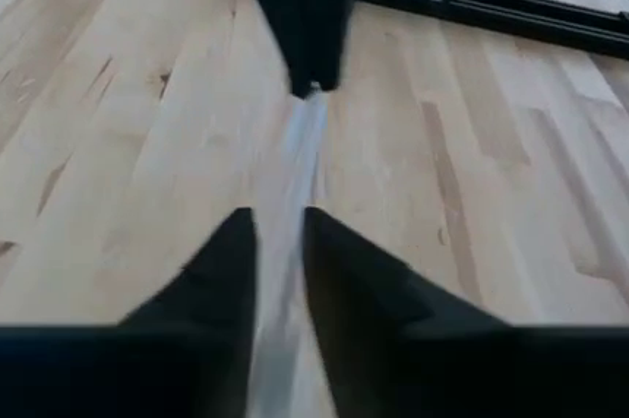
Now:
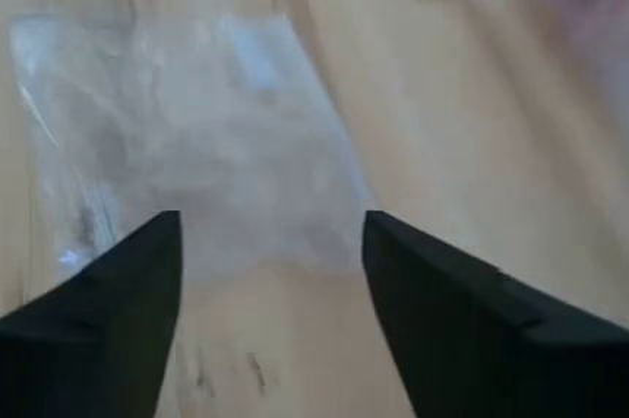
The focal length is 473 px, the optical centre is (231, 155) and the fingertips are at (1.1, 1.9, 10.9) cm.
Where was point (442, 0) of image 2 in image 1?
[604, 283]
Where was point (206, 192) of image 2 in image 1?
out of view
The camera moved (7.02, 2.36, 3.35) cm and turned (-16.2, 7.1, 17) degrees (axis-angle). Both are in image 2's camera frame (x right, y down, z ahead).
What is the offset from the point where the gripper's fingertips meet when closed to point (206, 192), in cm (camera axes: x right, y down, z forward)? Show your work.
Same point in image 1: out of view, so can't triangulate
Depth by eye ≈ 22.9 cm
Right of the camera = (x − centre x) × depth / focal length = (206 − 231) × 22.9 / 473 = -1.2 cm
Down from the camera = (y − centre y) × depth / focal length = (192 − 155) × 22.9 / 473 = 1.8 cm
From the fingertips = (right, down, depth) − fingertips = (-1.2, 1.8, 22.9) − (1.1, 1.9, 10.9) = (-2.3, -0.1, 12.0) cm
Between the fingers? no
